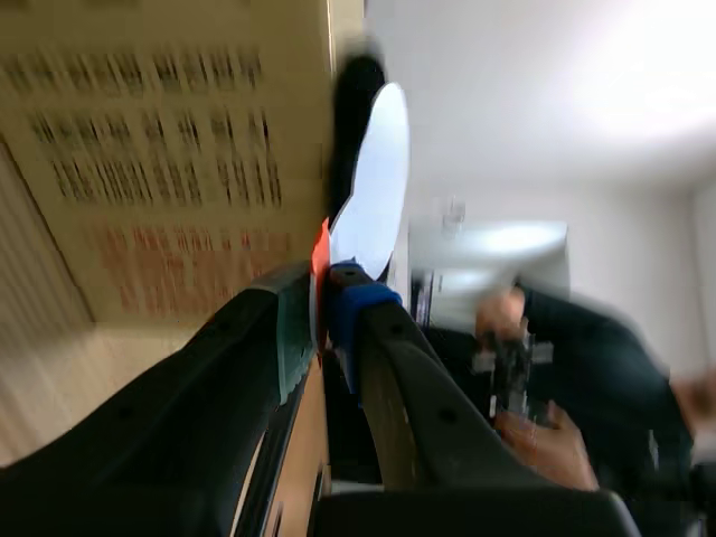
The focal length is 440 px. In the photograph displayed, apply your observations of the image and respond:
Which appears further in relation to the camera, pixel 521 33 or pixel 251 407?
pixel 521 33

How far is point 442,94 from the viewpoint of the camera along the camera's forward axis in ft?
5.244

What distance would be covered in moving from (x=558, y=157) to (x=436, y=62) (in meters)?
0.887

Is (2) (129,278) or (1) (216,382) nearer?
(1) (216,382)

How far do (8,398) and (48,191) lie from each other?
67mm

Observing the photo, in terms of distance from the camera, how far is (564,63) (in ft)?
4.534

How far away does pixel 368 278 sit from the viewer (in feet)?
0.381

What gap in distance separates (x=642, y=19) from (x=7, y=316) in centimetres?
153.4

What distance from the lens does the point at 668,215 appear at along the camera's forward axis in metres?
2.281

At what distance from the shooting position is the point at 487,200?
2.433 meters

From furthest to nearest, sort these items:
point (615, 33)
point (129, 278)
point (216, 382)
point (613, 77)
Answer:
1. point (613, 77)
2. point (615, 33)
3. point (129, 278)
4. point (216, 382)

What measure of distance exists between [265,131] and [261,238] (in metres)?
0.033

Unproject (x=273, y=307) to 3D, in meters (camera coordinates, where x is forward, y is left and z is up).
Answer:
(0.097, 0.020, -0.009)

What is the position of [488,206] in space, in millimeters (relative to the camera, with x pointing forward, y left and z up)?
(2429, -685, 331)

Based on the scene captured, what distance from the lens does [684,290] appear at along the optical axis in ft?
7.300

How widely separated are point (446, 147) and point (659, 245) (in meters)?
1.285

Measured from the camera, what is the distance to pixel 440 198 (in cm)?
247.4

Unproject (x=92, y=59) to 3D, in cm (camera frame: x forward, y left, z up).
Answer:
(11.0, 6.9, 5.2)

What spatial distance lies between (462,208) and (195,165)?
242.0 centimetres

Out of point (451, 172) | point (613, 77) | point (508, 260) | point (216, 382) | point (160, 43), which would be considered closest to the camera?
point (216, 382)

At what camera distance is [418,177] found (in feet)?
7.649

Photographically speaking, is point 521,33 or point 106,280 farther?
point 521,33

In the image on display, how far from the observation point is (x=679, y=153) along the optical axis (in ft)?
6.132
